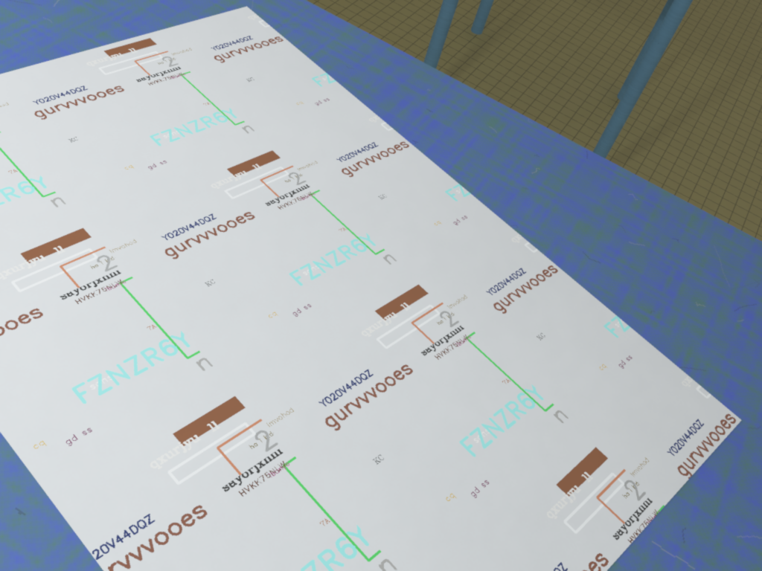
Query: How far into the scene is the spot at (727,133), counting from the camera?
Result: 2.008 m.
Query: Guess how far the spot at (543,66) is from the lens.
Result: 2.014 m.
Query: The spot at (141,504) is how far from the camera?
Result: 0.245 m.
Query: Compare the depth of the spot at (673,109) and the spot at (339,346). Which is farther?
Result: The spot at (673,109).
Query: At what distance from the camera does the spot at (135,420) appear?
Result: 0.263 m.
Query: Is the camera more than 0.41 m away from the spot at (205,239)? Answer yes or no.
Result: No.
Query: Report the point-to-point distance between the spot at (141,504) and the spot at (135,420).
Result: 0.028 m.
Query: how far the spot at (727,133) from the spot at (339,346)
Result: 1.934 m.
